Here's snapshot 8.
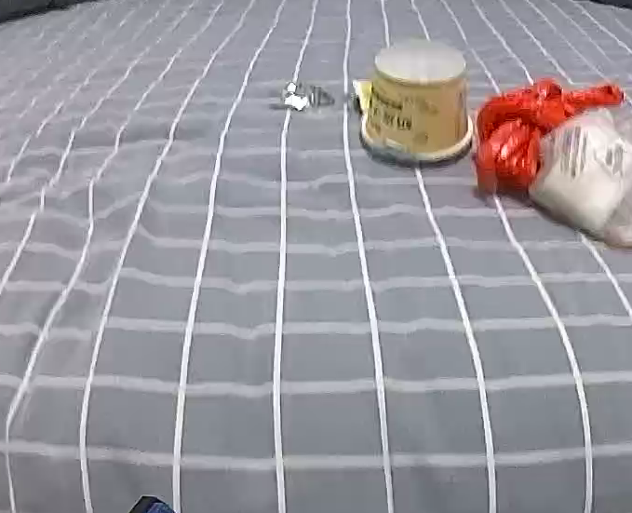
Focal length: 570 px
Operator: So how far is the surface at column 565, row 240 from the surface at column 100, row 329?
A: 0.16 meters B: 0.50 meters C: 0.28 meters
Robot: C
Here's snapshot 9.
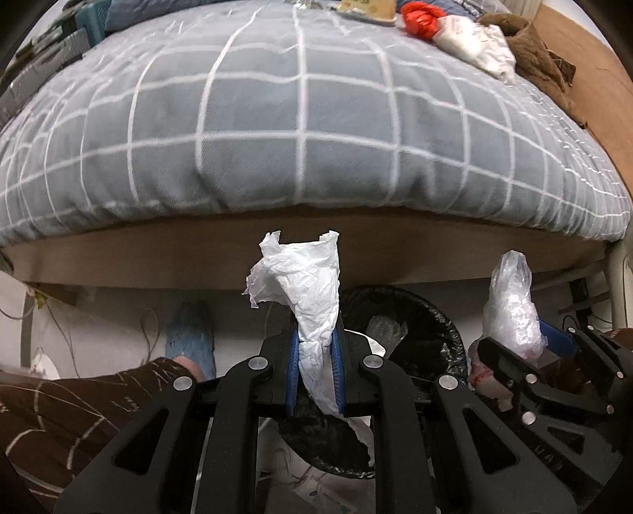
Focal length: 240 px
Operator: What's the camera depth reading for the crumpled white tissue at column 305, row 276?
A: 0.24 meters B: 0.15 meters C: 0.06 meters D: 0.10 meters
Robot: D
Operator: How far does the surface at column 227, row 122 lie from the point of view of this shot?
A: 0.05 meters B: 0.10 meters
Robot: B
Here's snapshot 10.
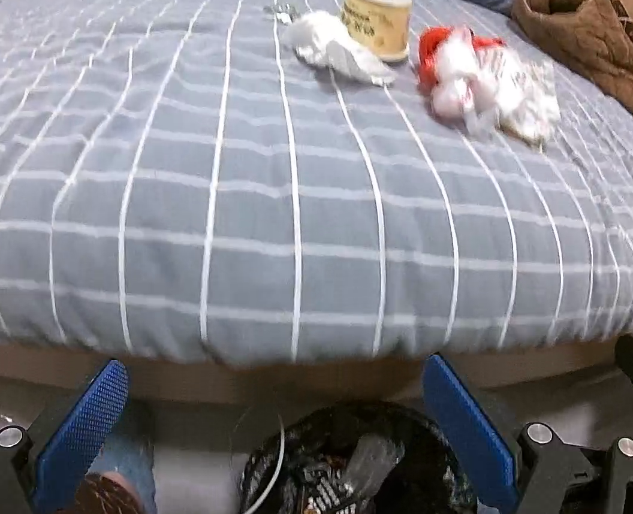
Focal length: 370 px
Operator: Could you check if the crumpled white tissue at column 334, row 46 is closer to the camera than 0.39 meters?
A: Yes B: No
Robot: A
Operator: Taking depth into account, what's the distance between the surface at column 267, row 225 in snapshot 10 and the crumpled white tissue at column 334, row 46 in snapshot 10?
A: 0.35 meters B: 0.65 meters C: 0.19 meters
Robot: C
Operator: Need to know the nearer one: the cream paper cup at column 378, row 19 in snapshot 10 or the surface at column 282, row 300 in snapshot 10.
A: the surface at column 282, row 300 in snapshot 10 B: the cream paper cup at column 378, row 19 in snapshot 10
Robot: A
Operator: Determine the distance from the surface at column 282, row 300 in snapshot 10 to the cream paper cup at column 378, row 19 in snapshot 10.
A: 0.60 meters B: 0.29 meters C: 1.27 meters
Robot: B
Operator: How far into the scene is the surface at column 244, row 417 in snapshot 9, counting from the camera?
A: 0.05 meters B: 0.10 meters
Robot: A
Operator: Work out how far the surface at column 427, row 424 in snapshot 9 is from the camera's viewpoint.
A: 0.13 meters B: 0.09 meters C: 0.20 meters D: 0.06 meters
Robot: D
